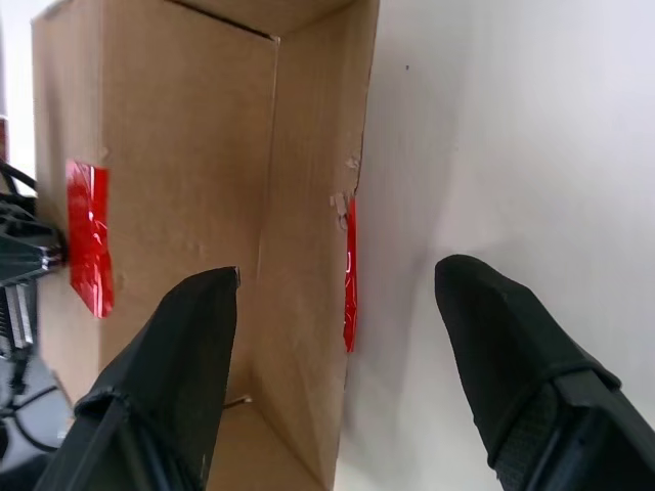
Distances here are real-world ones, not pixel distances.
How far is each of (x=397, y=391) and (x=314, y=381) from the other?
28mm

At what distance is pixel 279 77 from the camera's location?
13.8 cm

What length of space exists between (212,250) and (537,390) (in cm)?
10.3

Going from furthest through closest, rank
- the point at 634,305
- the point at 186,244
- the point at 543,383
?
1. the point at 186,244
2. the point at 634,305
3. the point at 543,383

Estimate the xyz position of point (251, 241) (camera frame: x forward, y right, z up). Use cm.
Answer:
(14.5, -2.5, 0.0)

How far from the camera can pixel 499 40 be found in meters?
0.112

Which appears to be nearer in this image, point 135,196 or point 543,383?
point 543,383

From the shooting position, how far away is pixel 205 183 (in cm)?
13.0

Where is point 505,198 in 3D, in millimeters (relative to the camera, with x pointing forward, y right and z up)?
(112, 51, 12)

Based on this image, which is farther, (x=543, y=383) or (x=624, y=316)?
(x=624, y=316)

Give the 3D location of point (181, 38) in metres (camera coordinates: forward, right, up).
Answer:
(0.115, -0.040, 0.059)

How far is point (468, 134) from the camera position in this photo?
4.70 inches

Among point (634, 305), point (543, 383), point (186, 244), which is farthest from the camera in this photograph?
point (186, 244)

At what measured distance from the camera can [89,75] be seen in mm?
108

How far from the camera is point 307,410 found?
0.137 m

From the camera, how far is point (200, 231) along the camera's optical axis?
0.131 meters

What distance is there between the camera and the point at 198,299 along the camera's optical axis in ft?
0.248

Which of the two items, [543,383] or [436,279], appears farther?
[436,279]

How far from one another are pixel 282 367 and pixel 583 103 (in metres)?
0.120

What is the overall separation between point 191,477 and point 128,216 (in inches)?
3.04

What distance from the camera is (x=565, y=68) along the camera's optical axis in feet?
0.333

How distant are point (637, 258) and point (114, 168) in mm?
133

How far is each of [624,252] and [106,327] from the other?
0.449 feet
